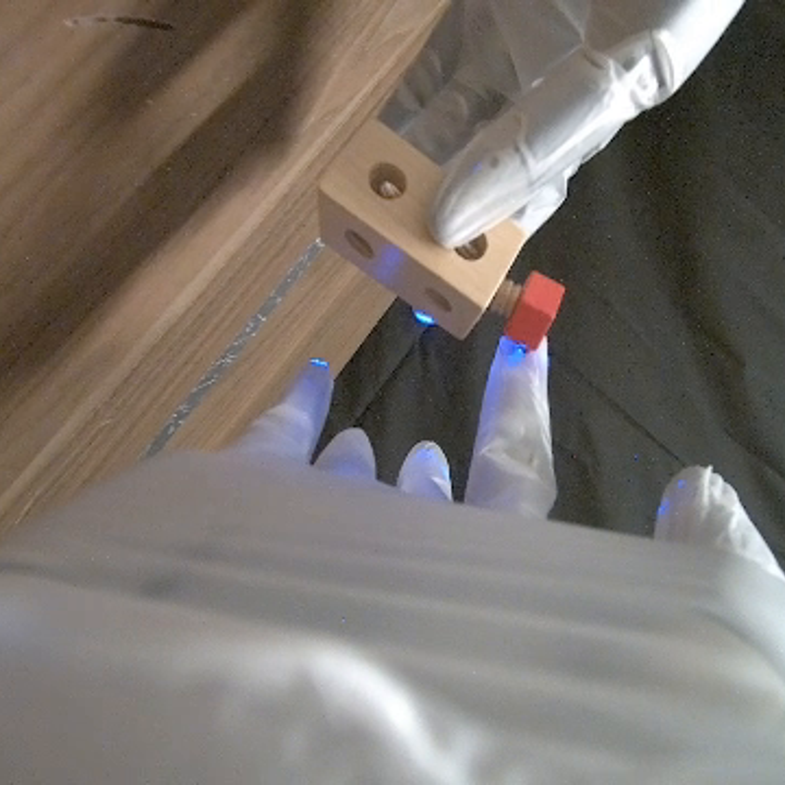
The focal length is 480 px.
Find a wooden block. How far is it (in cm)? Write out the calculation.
Location: (417, 225)
Edges: (330, 167), (496, 288)
Span in pixels = √((496 - 330)² + (288 - 167)²) = 205 px
True span ≈ 5.2 cm
Distance from the camera = focal length × true span / span in pixels = 480 × 5.2 / 205 = 12.2 cm
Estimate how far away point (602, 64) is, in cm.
13.0
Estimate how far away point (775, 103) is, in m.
0.812
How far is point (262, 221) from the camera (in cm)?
27.6
